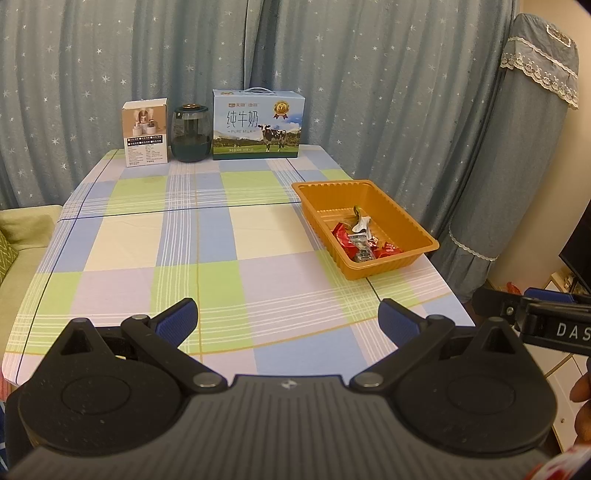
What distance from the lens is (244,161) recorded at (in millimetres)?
819

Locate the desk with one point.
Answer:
[222,236]

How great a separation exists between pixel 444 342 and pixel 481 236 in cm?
149.3

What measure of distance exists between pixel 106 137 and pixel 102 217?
53.2 cm

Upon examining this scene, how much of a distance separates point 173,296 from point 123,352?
34.3cm

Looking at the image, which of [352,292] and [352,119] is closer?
[352,292]

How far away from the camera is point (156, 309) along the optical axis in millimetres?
373

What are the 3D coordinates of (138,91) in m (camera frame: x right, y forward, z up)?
(-0.535, 0.784, 0.507)

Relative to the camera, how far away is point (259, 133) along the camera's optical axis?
2.626 ft

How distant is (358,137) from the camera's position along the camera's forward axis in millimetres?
1115

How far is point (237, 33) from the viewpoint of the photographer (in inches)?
27.89

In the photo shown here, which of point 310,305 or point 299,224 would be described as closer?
point 310,305

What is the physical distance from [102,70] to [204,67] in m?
0.39

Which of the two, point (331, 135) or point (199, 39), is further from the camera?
point (331, 135)

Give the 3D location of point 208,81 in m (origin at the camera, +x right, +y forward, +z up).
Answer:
(-0.280, 0.835, 0.535)

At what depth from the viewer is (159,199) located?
0.60 metres

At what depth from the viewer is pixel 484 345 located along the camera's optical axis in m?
0.07

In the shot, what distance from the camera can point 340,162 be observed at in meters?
1.18
